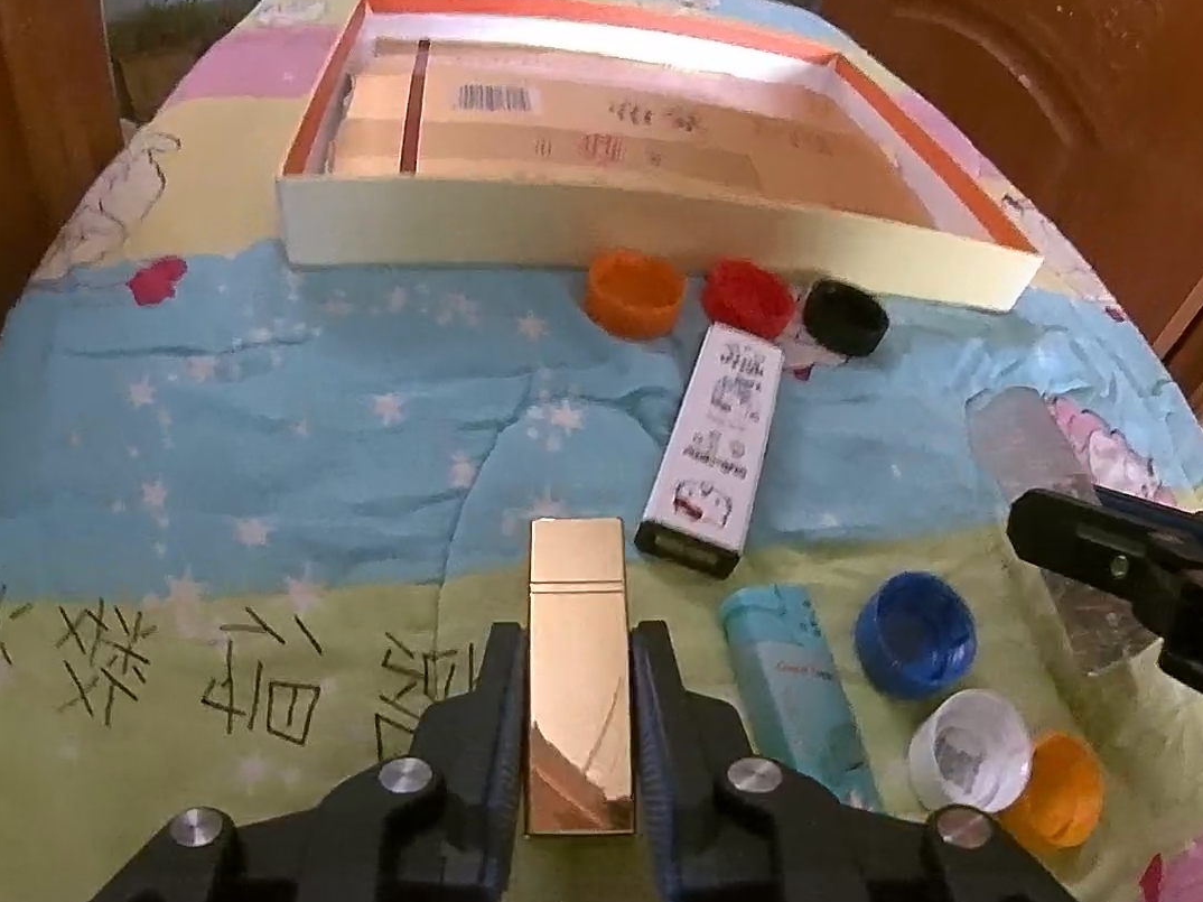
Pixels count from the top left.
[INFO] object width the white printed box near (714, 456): 0.025 m
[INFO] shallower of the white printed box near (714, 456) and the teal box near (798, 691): the teal box
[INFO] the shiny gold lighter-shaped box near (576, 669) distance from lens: 0.106 m
